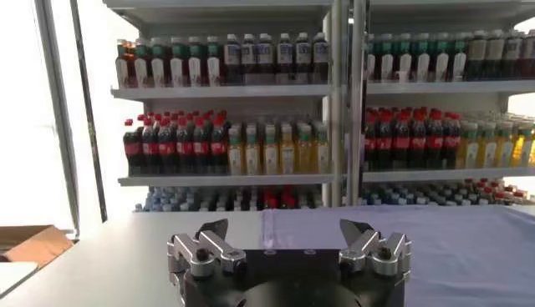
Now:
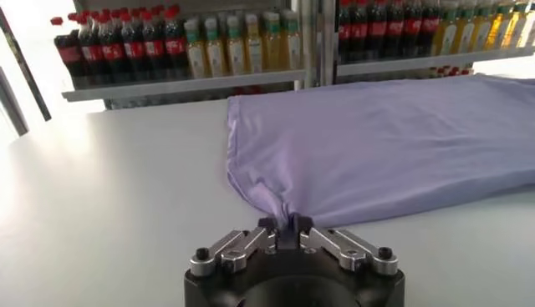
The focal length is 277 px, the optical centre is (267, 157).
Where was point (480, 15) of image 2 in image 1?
[501, 136]
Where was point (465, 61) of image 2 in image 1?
[493, 175]
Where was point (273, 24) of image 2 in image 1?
[305, 134]
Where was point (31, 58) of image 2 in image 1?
[98, 142]
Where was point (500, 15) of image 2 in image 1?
[521, 136]
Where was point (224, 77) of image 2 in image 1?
[257, 175]
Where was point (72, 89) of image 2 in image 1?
[126, 176]
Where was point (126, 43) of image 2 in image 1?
[179, 142]
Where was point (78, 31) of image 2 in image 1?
[143, 130]
